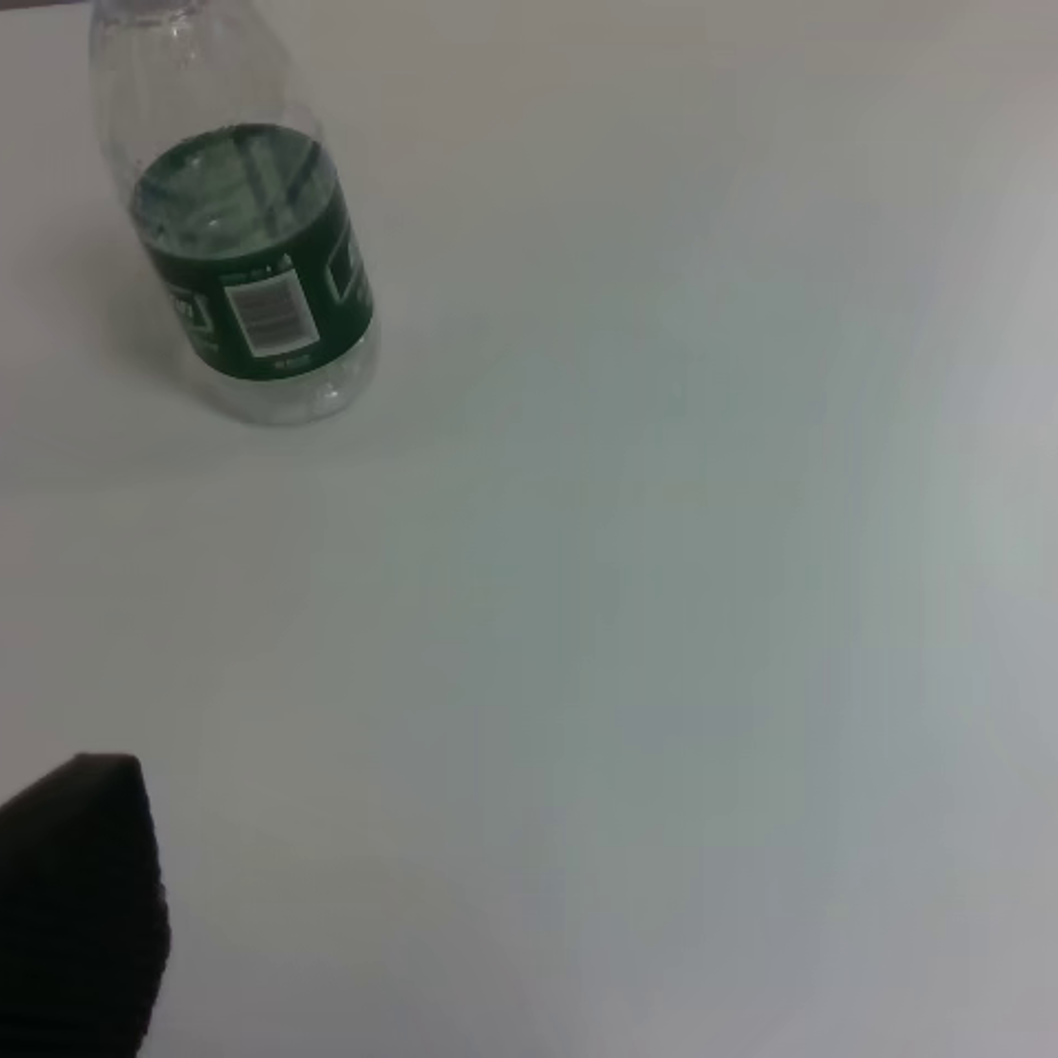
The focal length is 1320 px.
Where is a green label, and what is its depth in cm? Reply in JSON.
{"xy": [239, 210], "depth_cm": 36.7}
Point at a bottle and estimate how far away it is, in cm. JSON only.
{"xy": [219, 164], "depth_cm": 35.9}
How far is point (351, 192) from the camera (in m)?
0.506
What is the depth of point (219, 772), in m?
0.366
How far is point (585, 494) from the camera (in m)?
0.421
